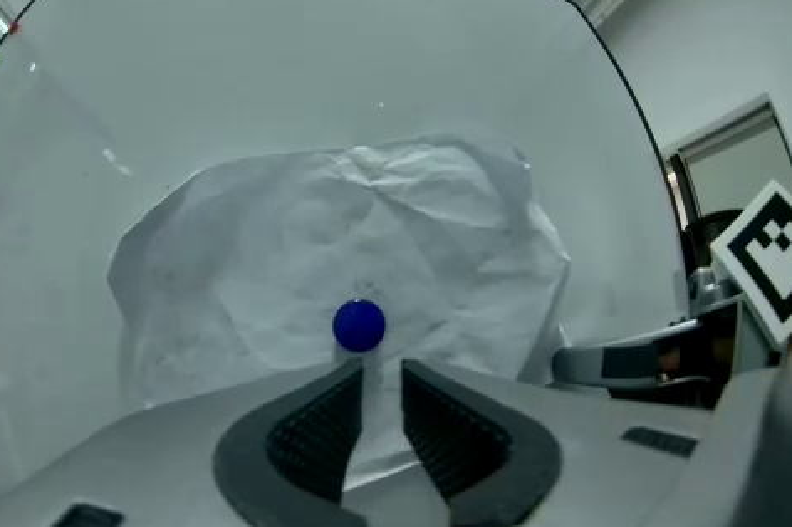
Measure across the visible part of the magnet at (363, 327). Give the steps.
Physical span ≈ 2.9 cm
Edges: (333, 327), (385, 327)
Apparent span = 385 - 333 = 52 px
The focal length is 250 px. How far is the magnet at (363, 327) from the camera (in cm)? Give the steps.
Depth = focal length · physical span / apparent span = 250 · 2.9 / 52 = 13.9 cm
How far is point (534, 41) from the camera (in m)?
0.267
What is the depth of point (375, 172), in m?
0.165
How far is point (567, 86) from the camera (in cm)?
25.9
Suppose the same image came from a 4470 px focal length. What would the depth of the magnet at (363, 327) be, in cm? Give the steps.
Depth = focal length · physical span / apparent span = 4470 · 2.9 / 52 = 249.3 cm
